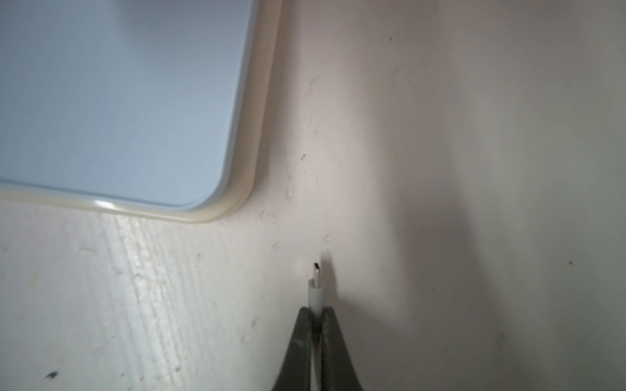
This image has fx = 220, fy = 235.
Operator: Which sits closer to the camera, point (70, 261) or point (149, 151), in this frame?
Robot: point (149, 151)
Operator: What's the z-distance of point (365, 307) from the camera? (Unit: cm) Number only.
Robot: 10.8
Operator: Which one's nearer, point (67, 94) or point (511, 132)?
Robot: point (67, 94)
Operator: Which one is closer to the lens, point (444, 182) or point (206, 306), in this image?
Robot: point (206, 306)
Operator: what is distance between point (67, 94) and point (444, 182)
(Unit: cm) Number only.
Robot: 15.3
